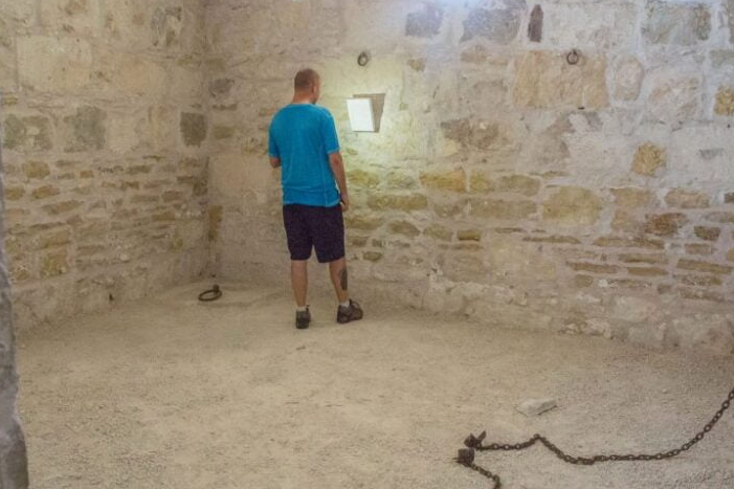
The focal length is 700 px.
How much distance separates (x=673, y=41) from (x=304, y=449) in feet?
9.89

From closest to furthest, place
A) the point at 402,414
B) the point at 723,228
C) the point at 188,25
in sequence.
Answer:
1. the point at 402,414
2. the point at 723,228
3. the point at 188,25

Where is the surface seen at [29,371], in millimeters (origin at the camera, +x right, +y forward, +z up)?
(-1723, 3755, -655)

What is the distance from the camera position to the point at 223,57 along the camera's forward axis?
5371 millimetres

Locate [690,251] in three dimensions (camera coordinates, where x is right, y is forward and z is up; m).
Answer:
(1.90, 4.01, -0.04)

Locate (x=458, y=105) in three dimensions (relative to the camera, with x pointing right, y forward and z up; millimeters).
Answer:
(588, 4523, 890)

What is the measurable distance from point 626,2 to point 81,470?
3644mm

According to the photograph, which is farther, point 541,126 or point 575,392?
point 541,126

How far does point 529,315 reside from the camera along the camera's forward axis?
450cm

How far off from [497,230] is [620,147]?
917 mm

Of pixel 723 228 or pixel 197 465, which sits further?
pixel 723 228

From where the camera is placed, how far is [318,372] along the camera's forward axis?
12.5 ft

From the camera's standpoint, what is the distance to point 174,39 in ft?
17.0

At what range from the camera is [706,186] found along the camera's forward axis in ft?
12.9

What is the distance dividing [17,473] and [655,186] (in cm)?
379

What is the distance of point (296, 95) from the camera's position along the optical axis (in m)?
4.43

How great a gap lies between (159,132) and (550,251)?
112 inches

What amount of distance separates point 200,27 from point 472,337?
9.98 ft

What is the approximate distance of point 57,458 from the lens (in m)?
2.82

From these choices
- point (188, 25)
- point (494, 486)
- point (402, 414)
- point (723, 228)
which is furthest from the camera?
point (188, 25)

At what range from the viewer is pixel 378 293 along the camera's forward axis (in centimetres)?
500

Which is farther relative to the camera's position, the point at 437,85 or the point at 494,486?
the point at 437,85

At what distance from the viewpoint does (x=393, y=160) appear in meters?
4.78
